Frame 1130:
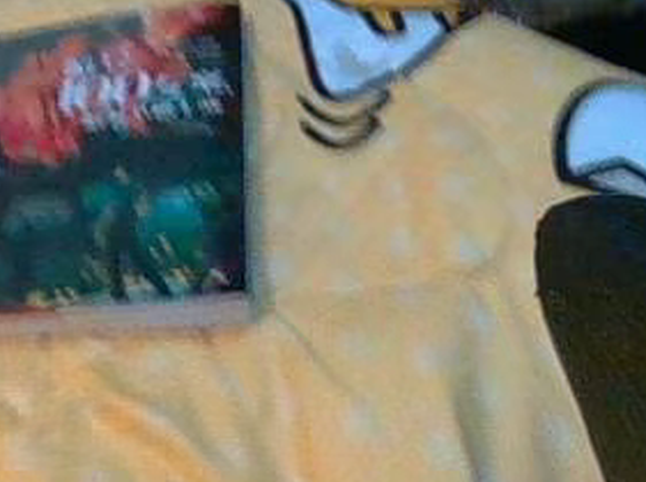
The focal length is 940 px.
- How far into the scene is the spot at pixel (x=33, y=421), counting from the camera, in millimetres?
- ~297 mm
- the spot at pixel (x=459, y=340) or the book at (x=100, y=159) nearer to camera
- The spot at pixel (x=459, y=340)
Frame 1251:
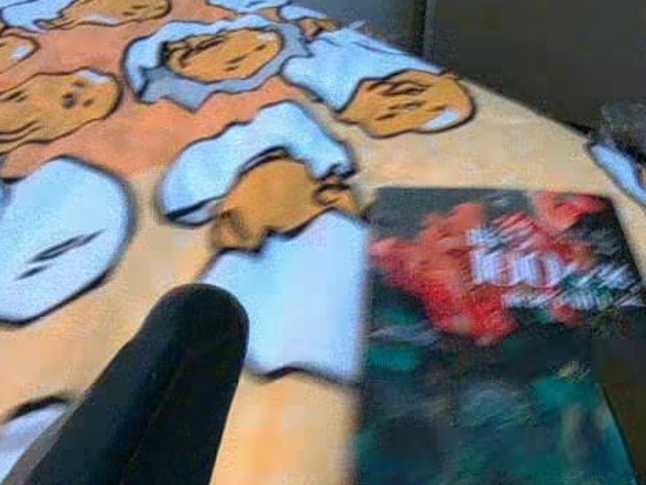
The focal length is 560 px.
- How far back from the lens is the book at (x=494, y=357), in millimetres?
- ~231 mm
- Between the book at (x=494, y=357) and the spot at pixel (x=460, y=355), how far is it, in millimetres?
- ~14 mm
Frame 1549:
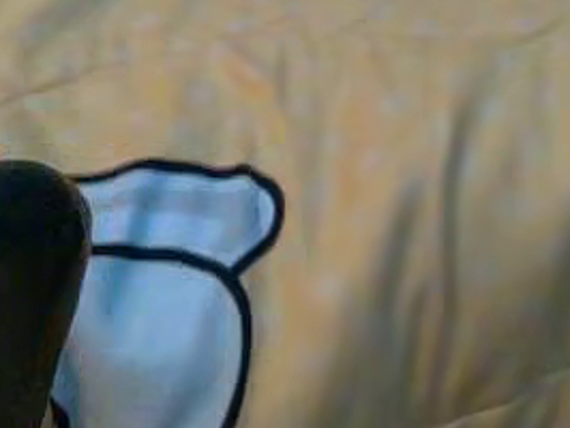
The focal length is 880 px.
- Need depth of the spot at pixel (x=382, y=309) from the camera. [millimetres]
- ~344 mm
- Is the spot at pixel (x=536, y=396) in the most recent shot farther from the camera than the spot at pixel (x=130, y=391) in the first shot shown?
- Yes
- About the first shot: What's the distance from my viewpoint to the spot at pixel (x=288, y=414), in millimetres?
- ~306 mm
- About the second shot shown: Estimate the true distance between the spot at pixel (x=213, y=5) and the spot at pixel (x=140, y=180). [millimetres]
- ~358 mm
